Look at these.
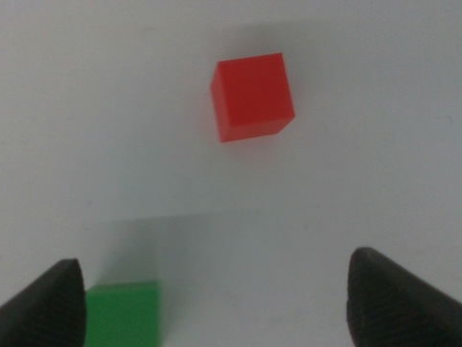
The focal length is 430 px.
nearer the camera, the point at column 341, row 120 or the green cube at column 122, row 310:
the green cube at column 122, row 310
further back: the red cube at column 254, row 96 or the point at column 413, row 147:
the point at column 413, row 147
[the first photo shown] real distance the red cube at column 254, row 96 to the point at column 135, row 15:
5.2 inches
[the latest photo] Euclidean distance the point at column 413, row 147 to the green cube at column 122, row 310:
10.5 inches
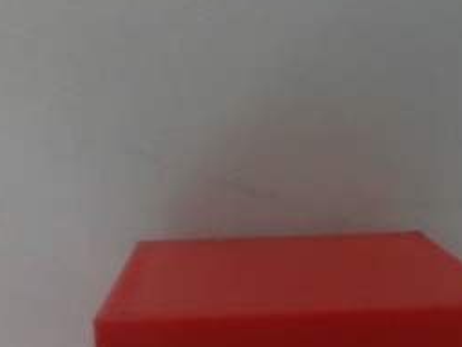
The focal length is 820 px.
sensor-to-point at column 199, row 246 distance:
5.5 inches
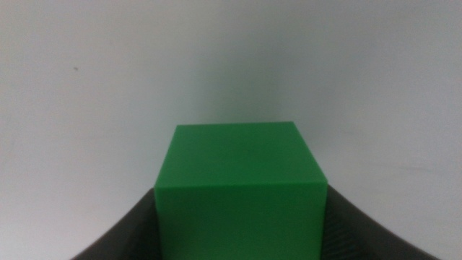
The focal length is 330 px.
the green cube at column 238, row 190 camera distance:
3.7 inches
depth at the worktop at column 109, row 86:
5.9 inches
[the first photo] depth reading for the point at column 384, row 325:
3.9 inches
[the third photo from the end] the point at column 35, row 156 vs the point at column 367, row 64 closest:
the point at column 35, row 156
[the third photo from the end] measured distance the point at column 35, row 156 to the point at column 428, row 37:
13.7 inches
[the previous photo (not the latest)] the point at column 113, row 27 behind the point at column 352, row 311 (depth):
1.9 inches
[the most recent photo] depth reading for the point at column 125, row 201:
6.7 inches
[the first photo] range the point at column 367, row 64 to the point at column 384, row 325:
12.6 inches
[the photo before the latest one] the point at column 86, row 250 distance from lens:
5.7 inches
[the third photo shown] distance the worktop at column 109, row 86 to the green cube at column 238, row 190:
3.5 inches
